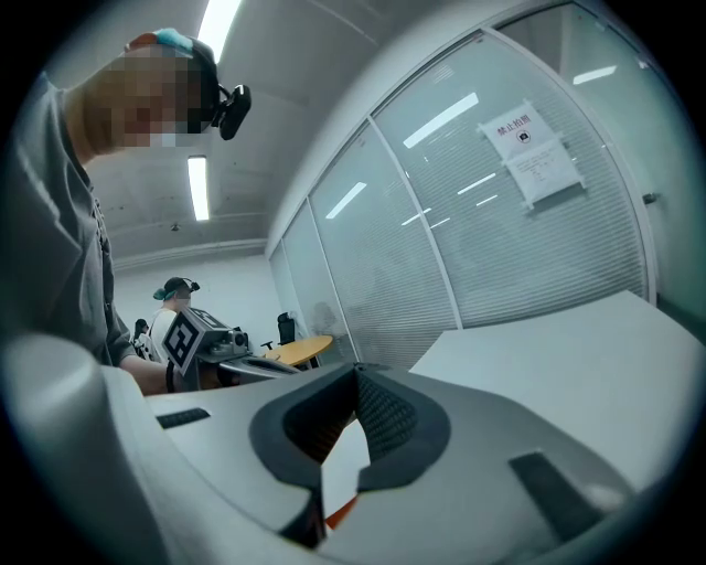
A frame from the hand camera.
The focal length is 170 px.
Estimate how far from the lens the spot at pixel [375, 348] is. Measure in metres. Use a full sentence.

From the viewpoint of this photo, the spot at pixel [375, 348] is 1.4 m away.

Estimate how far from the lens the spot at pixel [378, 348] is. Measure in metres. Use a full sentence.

From the viewpoint of this photo, the spot at pixel [378, 348] is 1.4 m away.

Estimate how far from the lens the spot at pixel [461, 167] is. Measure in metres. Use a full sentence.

From the viewpoint of this photo, the spot at pixel [461, 167] is 0.7 m away.

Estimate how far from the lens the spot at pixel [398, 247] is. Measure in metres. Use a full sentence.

From the viewpoint of this photo, the spot at pixel [398, 247] is 1.1 m away.

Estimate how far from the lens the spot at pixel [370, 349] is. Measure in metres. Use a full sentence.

From the viewpoint of this photo, the spot at pixel [370, 349] is 1.5 m away.

